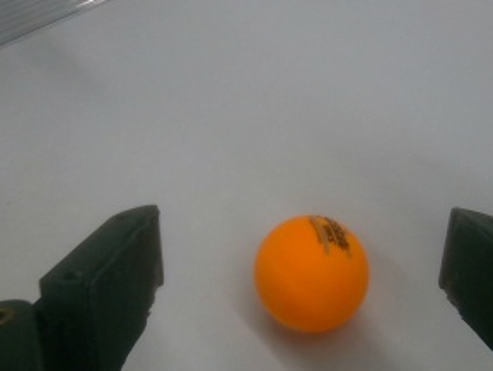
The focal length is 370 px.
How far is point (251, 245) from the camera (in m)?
0.163
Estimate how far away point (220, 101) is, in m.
0.216
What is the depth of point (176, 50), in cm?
24.7
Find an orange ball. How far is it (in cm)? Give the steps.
Location: (311, 262)
Endpoints: (311, 216), (311, 330)
Size in the image = 330 - 216 = 114 px
Real size: about 3.7 cm
Depth = focal length * real size / size in the image = 370 * 3.7 / 114 = 12.0 cm
